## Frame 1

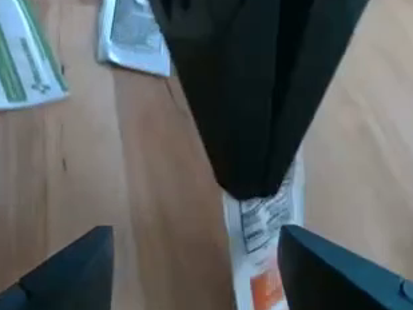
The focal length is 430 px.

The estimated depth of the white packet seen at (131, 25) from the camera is 187 mm.
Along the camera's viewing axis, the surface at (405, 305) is 67 mm out.
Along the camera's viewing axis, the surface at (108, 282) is 94 mm out.
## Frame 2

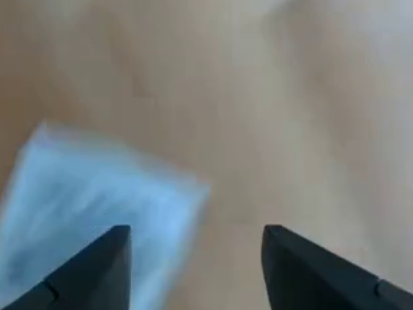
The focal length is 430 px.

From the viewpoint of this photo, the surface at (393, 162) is 154 mm away.
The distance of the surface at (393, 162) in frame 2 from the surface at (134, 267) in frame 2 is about 94 mm.
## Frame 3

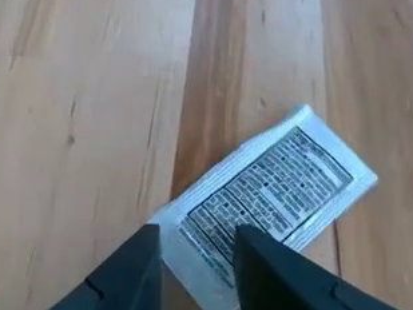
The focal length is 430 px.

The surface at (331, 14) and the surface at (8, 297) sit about 95 mm from each other.
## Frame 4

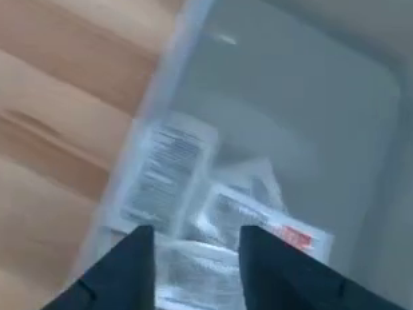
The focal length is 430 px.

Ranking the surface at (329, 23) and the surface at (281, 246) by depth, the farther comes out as the surface at (329, 23).
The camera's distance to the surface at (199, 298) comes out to 191 mm.
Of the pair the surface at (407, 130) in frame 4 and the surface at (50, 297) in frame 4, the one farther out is the surface at (407, 130) in frame 4.
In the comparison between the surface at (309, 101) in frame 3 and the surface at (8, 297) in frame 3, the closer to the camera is the surface at (8, 297) in frame 3.
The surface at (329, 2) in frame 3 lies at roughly 110 mm from the camera.
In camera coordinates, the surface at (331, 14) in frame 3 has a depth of 109 mm.
